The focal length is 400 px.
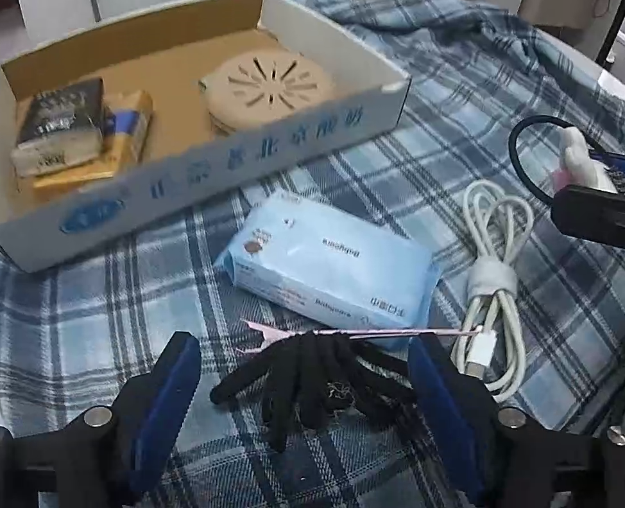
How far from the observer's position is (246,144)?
18.0cm

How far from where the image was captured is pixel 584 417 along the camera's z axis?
13.3 centimetres

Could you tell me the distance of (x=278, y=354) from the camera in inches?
4.98

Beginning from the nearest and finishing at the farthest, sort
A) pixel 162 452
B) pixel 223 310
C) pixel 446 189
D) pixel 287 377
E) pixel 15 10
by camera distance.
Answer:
pixel 162 452 → pixel 287 377 → pixel 223 310 → pixel 446 189 → pixel 15 10

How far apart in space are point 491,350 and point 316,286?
3.03 inches

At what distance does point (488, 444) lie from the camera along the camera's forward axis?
6.9 centimetres

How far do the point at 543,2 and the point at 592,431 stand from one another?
6.633 feet

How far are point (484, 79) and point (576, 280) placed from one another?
212mm

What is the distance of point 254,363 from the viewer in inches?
4.95

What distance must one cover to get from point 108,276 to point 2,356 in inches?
2.56

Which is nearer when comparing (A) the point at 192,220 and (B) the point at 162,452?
(B) the point at 162,452

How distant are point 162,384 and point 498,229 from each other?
187mm

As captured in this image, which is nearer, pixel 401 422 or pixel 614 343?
pixel 401 422

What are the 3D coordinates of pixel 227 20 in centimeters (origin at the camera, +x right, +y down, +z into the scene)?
(-7.4, -20.4, 29.7)

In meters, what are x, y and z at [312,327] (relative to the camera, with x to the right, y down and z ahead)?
(0.000, 0.031, 0.163)

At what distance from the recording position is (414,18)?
33.4 cm

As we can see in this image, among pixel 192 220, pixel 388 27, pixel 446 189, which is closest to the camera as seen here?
pixel 192 220

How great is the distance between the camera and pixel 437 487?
126 millimetres

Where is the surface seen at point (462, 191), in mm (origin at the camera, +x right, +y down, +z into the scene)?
(90, -37, 222)

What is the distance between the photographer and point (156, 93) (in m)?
0.25

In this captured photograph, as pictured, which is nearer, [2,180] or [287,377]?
[287,377]

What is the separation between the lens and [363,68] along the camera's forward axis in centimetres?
24.6

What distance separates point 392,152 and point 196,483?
0.680ft
